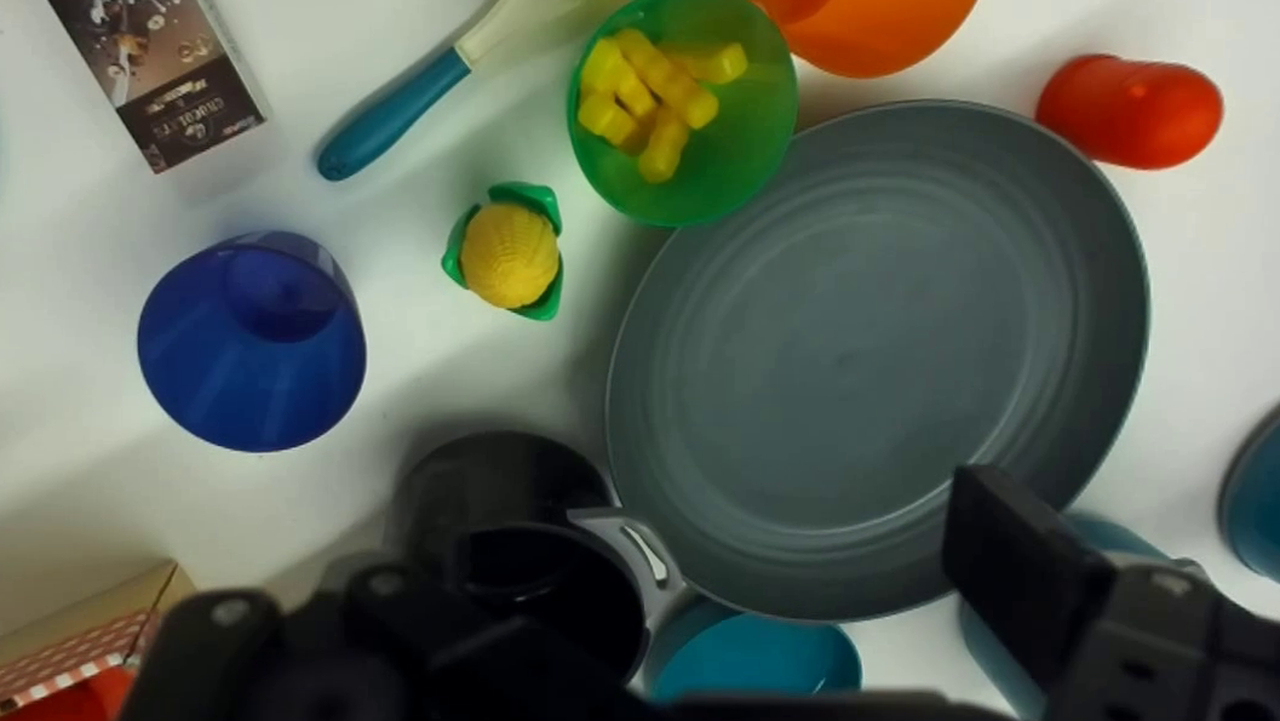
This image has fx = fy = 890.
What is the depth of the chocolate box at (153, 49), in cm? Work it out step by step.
Real size ≈ 5.1 cm
Endpoints: (96, 80), (217, 15)
Size in the image = √((217 - 96)² + (80 - 15)²) = 137 px
Depth = focal length · real size / size in the image = 890 · 5.1 / 137 = 33.1 cm
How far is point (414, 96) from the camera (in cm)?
34.8
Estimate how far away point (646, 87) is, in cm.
34.7
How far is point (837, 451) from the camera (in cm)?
44.3
